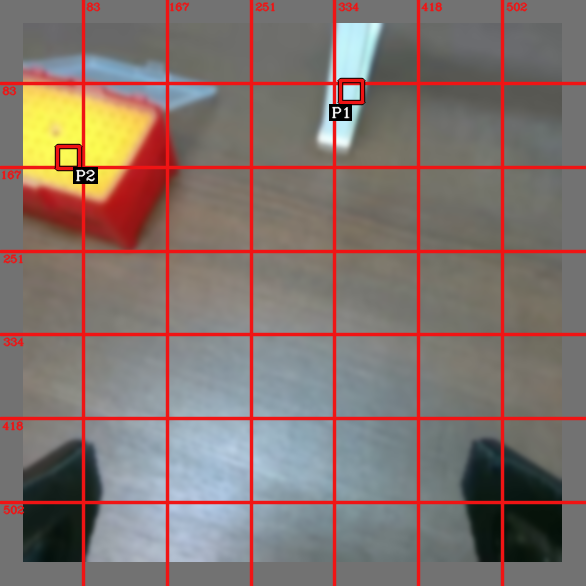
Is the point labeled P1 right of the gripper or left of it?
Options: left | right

right

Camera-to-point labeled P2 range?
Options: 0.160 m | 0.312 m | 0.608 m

0.312 m

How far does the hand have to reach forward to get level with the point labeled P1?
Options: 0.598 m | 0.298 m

0.298 m

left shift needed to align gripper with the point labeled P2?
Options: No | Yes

Yes

